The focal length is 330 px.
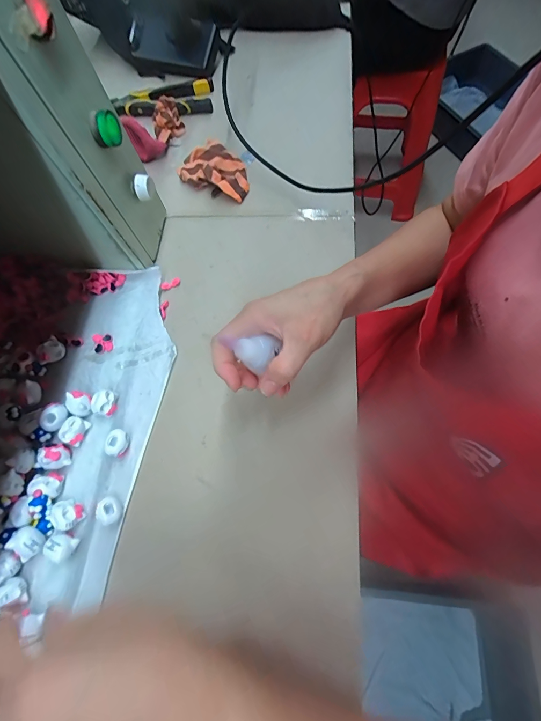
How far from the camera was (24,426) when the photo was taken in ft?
1.038

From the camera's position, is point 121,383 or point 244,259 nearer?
point 121,383

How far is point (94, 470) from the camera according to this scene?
0.316 m

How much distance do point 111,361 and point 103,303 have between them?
0.248ft

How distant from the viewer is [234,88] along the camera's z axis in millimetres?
529

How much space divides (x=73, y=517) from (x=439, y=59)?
4.241 ft

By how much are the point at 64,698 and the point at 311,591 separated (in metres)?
0.182

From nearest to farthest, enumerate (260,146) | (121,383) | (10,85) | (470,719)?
(10,85) < (121,383) < (260,146) < (470,719)

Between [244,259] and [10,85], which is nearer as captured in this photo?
[10,85]

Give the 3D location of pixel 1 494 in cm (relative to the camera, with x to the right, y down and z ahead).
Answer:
(-23.1, 11.5, 28.0)

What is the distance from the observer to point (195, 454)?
32.8 centimetres

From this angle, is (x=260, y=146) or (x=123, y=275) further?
(x=260, y=146)

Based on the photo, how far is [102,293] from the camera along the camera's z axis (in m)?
0.386

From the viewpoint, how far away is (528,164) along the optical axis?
205 mm

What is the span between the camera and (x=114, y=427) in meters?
0.336

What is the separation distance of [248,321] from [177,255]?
215mm

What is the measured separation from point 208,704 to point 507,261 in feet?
0.984

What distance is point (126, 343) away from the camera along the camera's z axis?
365 mm

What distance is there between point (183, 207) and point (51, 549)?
413mm

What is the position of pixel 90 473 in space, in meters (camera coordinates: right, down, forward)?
(-0.173, 0.109, 0.315)

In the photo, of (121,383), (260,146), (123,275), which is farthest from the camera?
(260,146)

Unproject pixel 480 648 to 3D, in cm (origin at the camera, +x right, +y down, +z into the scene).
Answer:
(52.0, 71.5, 81.2)

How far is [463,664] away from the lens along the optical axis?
0.802m
